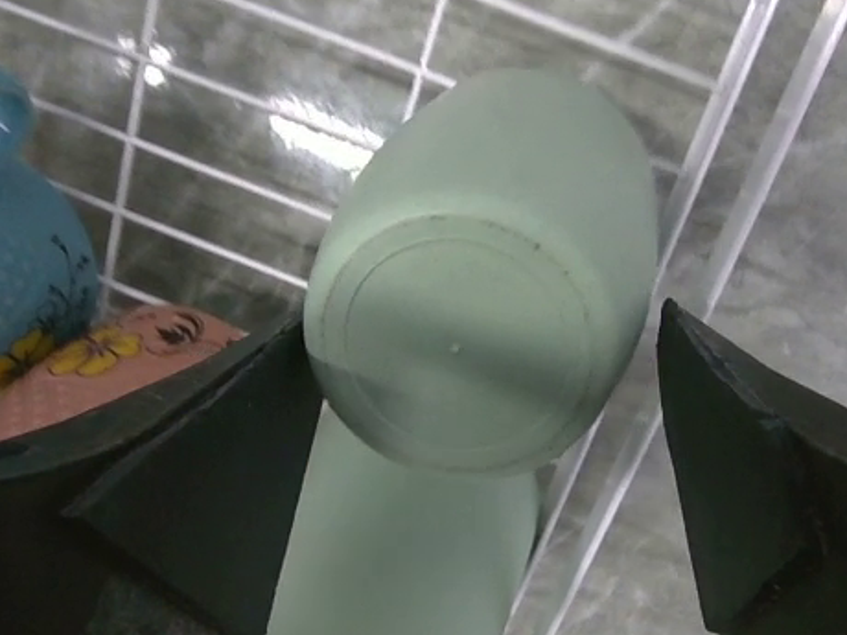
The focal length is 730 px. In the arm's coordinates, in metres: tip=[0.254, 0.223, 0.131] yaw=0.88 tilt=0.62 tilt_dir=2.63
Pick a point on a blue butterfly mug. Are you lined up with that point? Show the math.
Blue butterfly mug: at (4, 265)
Where the gripper would land if lowered vertically: (489, 323)
Error right in the image ≈ -0.149 m
Error up in the image ≈ -0.005 m, after correcting for the viewing angle (in raw pixels, the point is above the landing spot)
Image right, in the arm's axes = (cos(yaw), sin(yaw)) = (cos(0.88), sin(0.88)) = (0.637, 0.771)
Image up, in the arm's axes = (-sin(yaw), cos(yaw)) = (-0.771, 0.637)
Move = error right · image right + error up · image up = -0.149 · (0.637, 0.771) + (-0.005) · (-0.771, 0.637) = (-0.091, -0.118) m
New position = tip + move = (0.254, 0.223) + (-0.091, -0.118) = (0.163, 0.105) m
Distance to move = √((-0.091)² + (-0.118)²) = 0.149 m
Lined up (within 0.02 m)? 0.149 ≥ 0.02, so no
